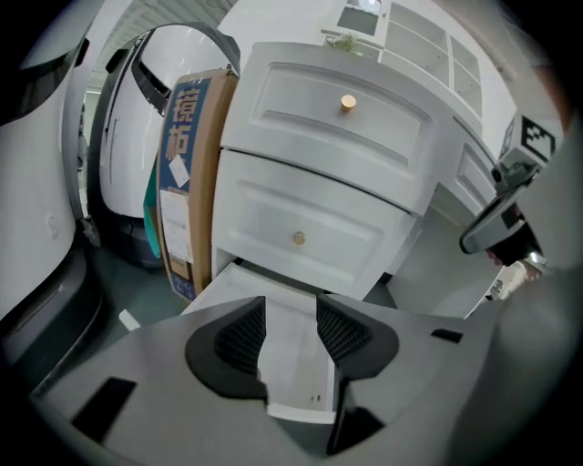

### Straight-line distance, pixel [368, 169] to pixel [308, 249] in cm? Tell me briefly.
Around 17.6cm.

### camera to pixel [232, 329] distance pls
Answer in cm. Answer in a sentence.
It's roughly 6.4cm from the lens.

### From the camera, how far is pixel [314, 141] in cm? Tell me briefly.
18.4cm, roughly.

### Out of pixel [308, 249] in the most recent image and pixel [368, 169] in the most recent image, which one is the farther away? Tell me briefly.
pixel [308, 249] in the most recent image

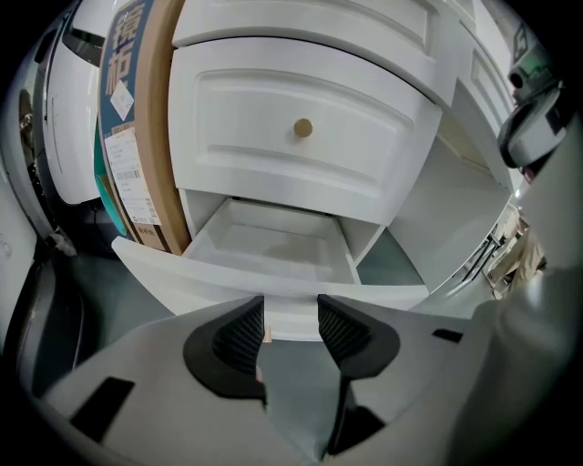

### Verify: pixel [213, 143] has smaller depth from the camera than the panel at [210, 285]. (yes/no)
No

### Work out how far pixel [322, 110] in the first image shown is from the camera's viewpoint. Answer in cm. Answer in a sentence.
That's 16.3cm.

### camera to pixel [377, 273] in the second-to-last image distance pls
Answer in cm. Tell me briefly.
25.9cm or so.

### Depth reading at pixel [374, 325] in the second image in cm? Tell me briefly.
Approximately 5.0cm.

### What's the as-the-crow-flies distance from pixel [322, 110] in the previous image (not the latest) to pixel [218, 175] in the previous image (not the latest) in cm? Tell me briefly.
21.7cm

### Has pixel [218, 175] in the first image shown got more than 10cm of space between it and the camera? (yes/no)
Yes

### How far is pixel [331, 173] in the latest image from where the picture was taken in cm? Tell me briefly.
Approximately 17.5cm.

